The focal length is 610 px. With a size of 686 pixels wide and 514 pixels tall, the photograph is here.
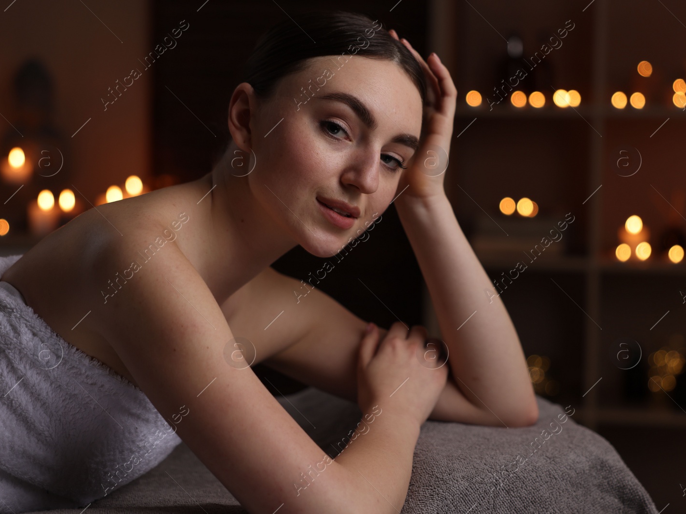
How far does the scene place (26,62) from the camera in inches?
105

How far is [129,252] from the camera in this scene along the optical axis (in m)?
0.67

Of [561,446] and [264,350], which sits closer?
[561,446]

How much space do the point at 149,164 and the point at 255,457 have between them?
2.38m

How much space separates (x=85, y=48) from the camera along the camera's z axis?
8.90 ft

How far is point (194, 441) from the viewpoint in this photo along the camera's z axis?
0.65 m

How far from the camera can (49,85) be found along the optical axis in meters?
2.66

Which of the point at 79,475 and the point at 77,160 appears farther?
the point at 77,160

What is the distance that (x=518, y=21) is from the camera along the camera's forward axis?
2.65 meters

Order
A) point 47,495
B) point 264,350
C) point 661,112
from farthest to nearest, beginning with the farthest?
point 661,112
point 264,350
point 47,495

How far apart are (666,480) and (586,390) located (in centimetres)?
69

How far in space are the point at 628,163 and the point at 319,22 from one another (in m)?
2.12

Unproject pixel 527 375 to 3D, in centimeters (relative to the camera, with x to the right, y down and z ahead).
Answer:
(32, 21, 106)

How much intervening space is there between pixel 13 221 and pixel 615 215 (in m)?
2.64

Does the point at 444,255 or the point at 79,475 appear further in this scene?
the point at 444,255

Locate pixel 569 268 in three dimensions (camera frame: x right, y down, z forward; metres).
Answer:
(0.88, 0.04, 2.36)

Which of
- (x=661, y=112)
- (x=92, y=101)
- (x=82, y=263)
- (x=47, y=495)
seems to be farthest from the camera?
(x=92, y=101)

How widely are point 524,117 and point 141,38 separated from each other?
172 cm

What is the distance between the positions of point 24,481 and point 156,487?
182 mm

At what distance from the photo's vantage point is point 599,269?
7.71 feet

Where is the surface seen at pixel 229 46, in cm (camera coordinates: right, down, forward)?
(-50, -93, 266)

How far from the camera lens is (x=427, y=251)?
103cm

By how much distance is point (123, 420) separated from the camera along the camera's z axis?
2.74 feet
